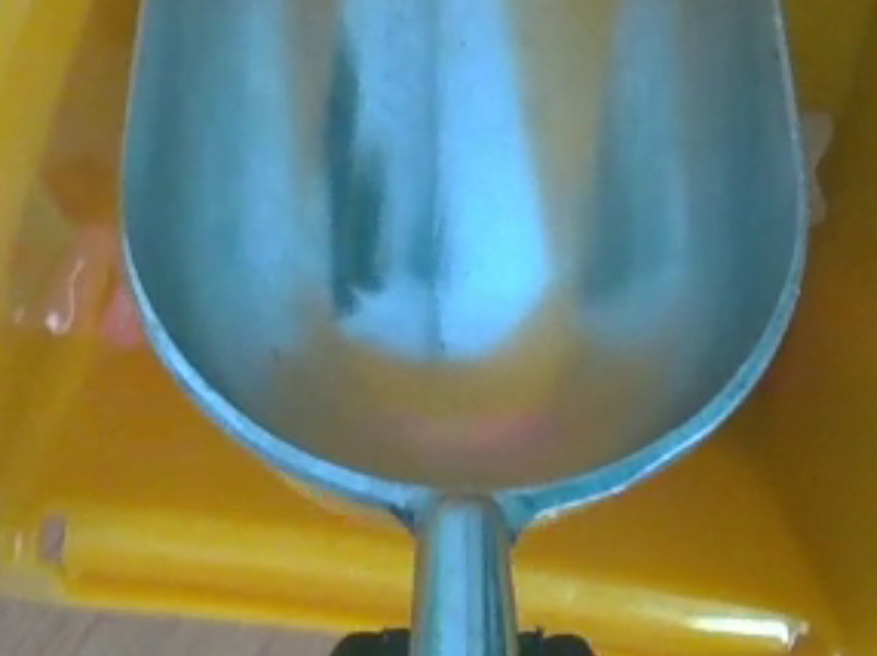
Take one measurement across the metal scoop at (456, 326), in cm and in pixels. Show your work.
True size ≈ 5.2 cm
Edges: (151, 332), (785, 320)
Size in the image = √((785 − 151)² + (332 − 320)²) = 634 px
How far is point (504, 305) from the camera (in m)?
0.106
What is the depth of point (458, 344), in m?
0.104
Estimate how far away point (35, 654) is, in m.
0.190
